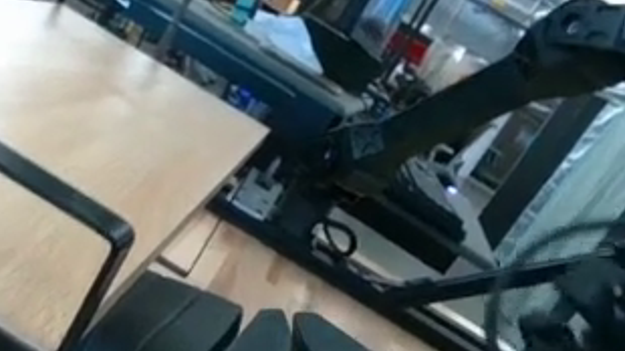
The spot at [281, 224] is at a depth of 0.738 meters.
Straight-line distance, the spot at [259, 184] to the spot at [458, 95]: 0.231 meters.
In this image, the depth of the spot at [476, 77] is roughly 0.642 meters.
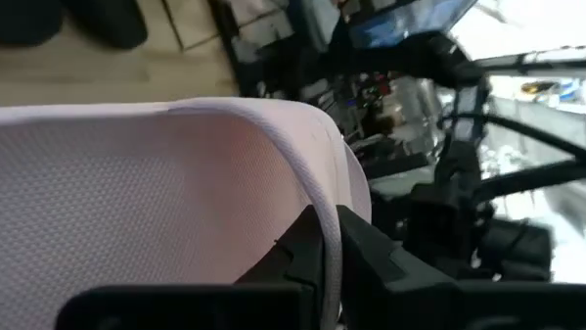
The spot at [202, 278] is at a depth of 0.137 meters.
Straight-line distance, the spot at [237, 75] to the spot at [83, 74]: 0.363 meters.
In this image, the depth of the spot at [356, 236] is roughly 0.079 meters.
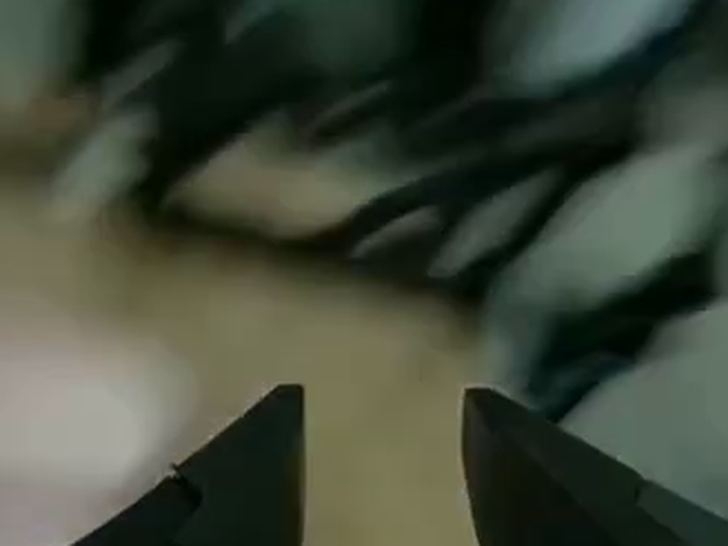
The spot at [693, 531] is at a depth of 0.064 meters.
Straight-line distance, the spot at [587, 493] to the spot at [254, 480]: 0.033 meters.
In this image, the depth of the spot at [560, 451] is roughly 0.082 meters.
